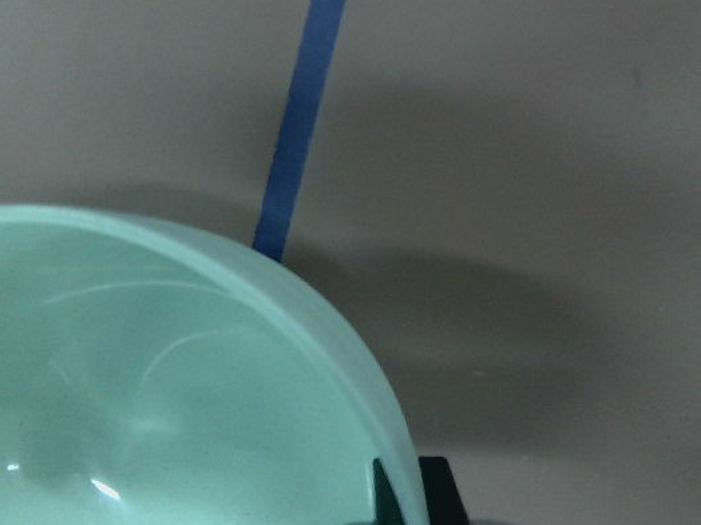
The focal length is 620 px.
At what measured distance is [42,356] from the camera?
18.4 centimetres

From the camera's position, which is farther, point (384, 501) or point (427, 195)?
point (427, 195)

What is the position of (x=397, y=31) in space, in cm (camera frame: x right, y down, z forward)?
(1.3, -6.5, 17.4)

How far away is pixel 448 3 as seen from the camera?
17.2 centimetres

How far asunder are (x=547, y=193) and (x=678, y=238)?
0.129ft

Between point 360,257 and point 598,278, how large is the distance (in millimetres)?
70

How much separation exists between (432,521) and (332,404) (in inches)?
2.30

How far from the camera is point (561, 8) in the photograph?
169mm

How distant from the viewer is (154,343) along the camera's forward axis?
0.189 m

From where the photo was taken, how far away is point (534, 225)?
0.179 meters

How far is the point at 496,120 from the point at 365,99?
38 millimetres

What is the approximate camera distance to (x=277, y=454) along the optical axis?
18.7cm

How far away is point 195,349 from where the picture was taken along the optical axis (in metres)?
0.189

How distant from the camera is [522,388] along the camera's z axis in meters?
0.187

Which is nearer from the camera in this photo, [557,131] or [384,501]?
[384,501]

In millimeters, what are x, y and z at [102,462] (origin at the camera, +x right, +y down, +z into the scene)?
(-78, 63, 195)

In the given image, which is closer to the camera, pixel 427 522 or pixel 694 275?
pixel 427 522

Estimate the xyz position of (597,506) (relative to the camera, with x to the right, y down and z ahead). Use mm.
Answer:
(77, 76, 190)

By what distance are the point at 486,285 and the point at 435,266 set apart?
0.052 feet

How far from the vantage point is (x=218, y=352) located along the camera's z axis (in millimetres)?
187
